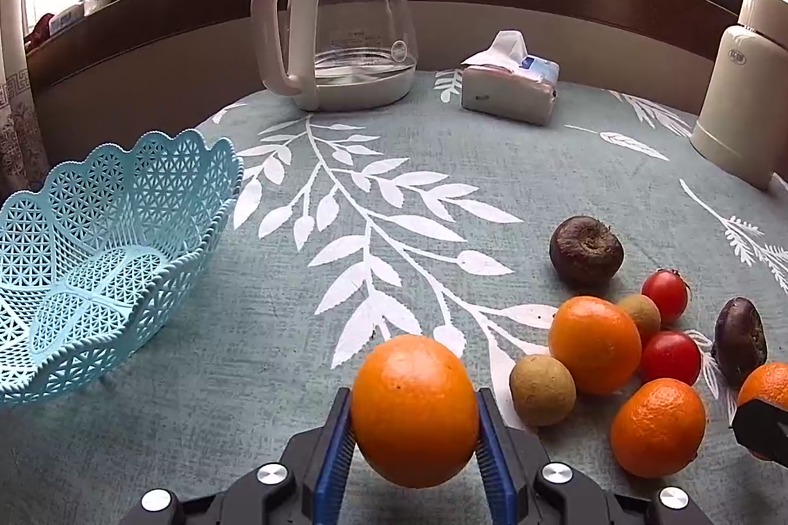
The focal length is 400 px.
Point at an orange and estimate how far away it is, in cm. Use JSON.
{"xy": [413, 409], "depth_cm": 9.5}
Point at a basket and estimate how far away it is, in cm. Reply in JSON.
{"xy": [75, 279], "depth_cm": 18.6}
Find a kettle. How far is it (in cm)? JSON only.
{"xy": [345, 22], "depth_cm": 33.4}
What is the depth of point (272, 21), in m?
0.275
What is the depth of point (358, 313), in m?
0.185
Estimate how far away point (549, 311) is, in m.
0.188
